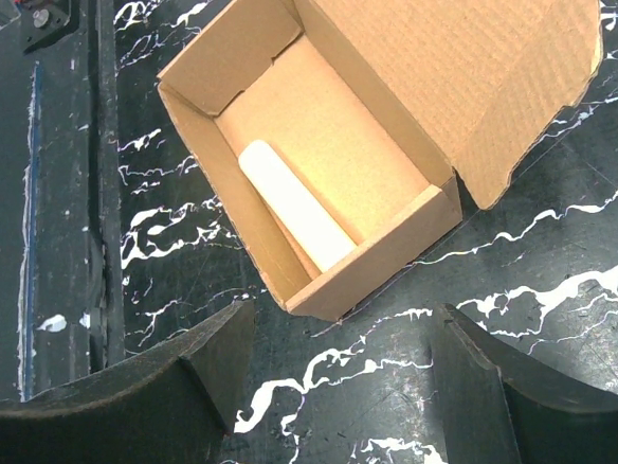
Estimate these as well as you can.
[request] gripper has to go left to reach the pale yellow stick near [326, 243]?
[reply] yes
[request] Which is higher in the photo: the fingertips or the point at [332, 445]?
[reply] the fingertips
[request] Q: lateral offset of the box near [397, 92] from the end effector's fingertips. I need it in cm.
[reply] right: 2.5 cm
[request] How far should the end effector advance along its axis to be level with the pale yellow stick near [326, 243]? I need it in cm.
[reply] 8.8 cm
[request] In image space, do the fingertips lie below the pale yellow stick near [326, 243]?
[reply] yes
